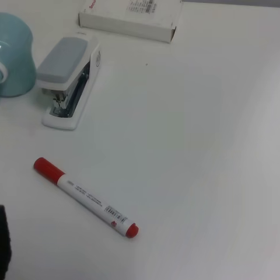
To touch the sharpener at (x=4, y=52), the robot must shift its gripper 6.5 in left, 0.2 in up and 13.5 in forward.
